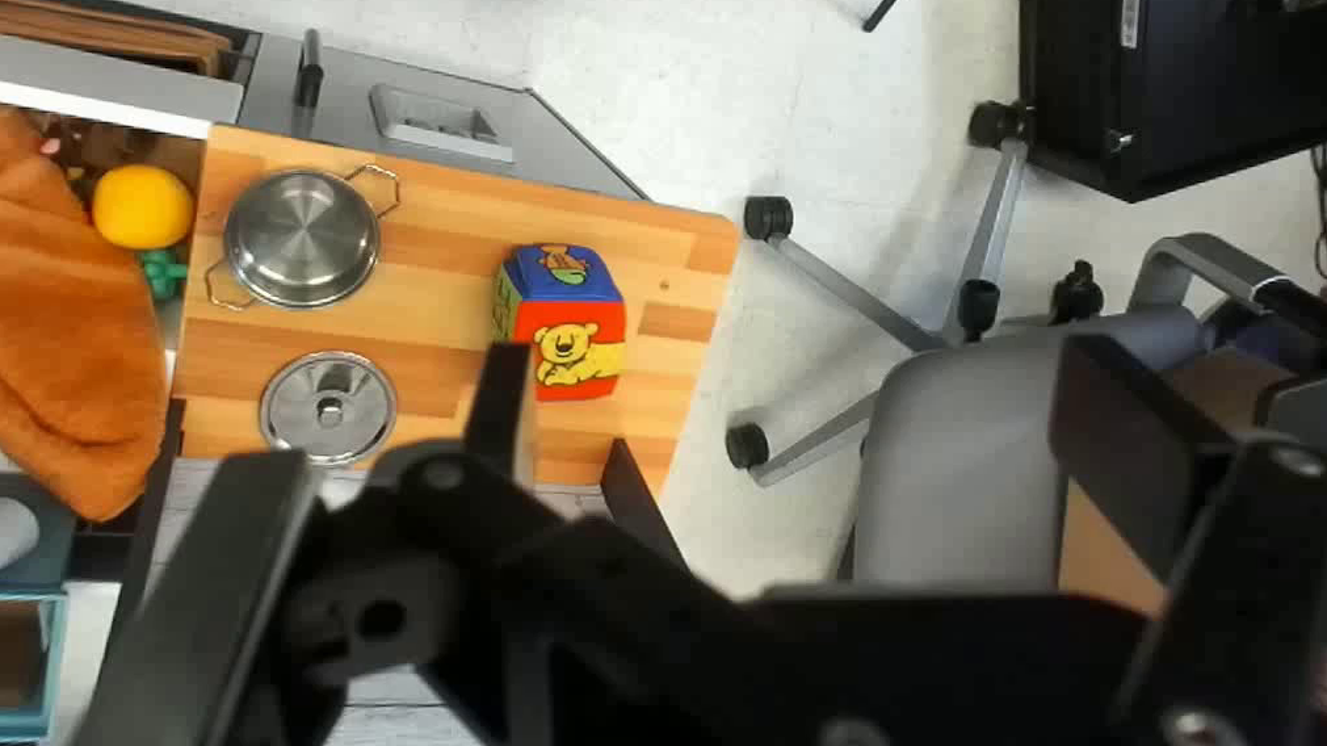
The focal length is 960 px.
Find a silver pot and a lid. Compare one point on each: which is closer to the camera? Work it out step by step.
Silver pot: at (301, 230), depth ≈ 62.9 cm
Lid: at (330, 401), depth ≈ 70.8 cm
Depths: 62.9 < 70.8
Closer: silver pot
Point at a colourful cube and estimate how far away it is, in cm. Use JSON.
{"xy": [558, 311], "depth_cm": 61.9}
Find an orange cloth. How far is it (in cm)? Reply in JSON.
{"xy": [9, 305], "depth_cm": 61.3}
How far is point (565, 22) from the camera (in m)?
1.321
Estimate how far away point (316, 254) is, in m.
0.631
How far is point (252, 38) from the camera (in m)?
1.102
